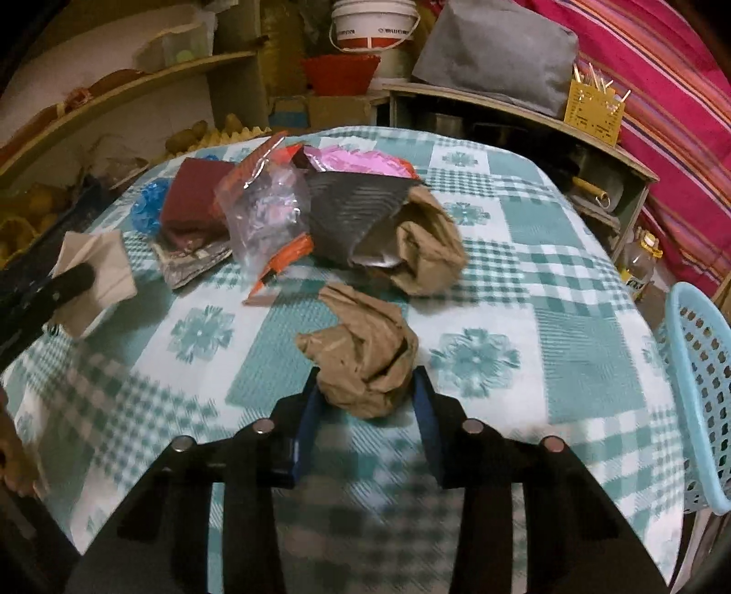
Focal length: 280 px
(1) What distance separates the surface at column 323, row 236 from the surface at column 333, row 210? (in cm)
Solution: 1.5 cm
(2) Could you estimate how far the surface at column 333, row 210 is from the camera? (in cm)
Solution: 13.8 cm
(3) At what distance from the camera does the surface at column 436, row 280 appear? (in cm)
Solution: 13.9 cm
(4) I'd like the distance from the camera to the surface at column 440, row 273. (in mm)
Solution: 137 mm
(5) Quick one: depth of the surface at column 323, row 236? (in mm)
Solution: 134 mm
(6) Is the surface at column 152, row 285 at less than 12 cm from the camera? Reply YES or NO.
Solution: NO
